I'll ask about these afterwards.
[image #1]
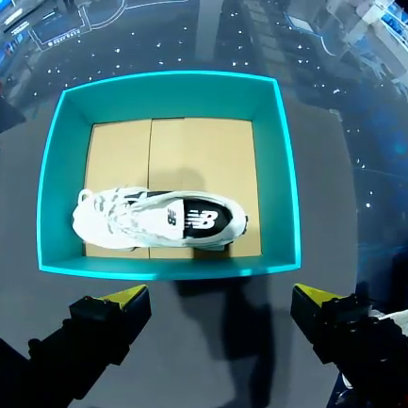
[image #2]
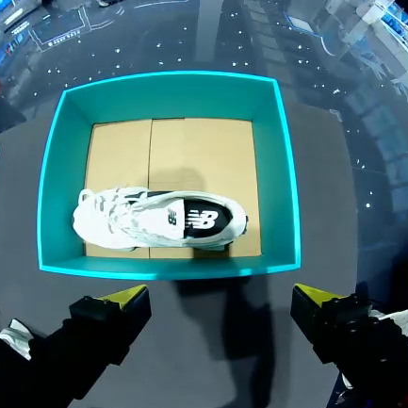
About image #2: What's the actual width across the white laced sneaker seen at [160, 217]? 7.6 cm
